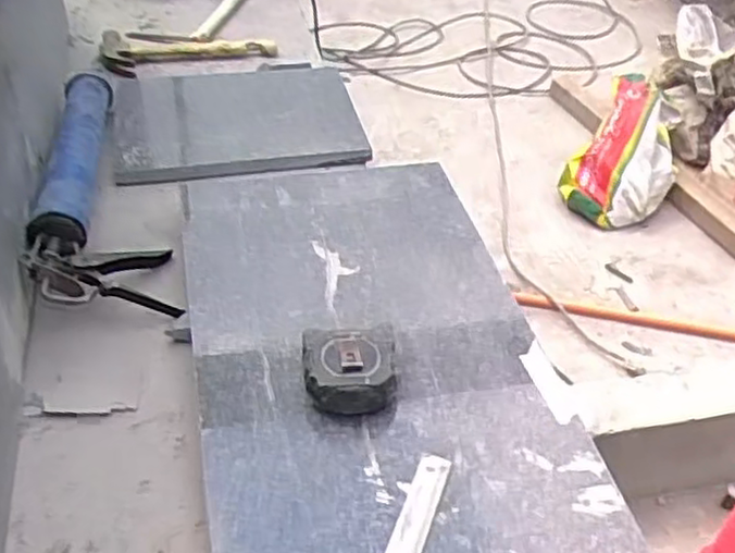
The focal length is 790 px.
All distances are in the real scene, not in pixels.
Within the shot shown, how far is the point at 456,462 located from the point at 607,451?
67.9cm

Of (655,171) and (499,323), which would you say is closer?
(499,323)

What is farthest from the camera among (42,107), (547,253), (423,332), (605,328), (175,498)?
(547,253)

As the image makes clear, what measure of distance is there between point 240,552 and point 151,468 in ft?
0.461

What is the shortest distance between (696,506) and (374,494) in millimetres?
954

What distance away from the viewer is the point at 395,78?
107.68 inches

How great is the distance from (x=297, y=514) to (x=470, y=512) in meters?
0.137

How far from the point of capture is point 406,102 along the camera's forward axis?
8.375 ft

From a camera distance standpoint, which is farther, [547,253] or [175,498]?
[547,253]

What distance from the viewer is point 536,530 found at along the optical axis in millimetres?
613

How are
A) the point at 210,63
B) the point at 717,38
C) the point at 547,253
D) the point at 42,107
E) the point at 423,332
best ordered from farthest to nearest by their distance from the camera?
the point at 717,38
the point at 547,253
the point at 210,63
the point at 42,107
the point at 423,332

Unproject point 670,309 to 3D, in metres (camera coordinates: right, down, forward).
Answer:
(0.682, 0.075, 1.772)

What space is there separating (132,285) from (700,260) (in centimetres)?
151.1

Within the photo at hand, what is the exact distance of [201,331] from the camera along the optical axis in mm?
763

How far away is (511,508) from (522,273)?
4.232 feet

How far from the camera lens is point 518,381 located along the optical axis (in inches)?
28.56

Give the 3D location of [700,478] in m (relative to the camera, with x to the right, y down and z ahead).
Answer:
(0.577, 0.349, 1.363)

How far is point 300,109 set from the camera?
1130 millimetres

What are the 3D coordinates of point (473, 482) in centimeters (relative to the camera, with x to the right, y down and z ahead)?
(8.7, 16.9, 64.5)

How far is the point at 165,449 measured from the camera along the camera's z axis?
70.7 centimetres

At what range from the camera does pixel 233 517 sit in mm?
616

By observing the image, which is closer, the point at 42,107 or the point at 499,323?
the point at 499,323

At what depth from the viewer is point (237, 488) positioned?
0.636 m
